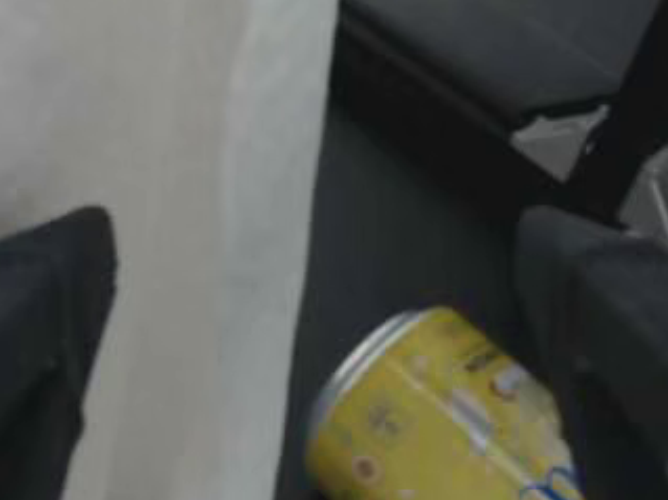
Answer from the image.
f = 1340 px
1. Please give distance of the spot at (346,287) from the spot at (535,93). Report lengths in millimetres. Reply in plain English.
Best guess: 138 mm.
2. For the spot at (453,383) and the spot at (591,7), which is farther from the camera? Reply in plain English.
The spot at (591,7), it's more distant.
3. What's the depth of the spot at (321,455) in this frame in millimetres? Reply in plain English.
Depth: 394 mm.
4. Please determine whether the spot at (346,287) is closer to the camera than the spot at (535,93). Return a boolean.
true
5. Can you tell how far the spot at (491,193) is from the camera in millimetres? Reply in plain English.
Its depth is about 542 mm.
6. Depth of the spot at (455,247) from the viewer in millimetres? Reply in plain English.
The spot at (455,247) sits about 514 mm away.
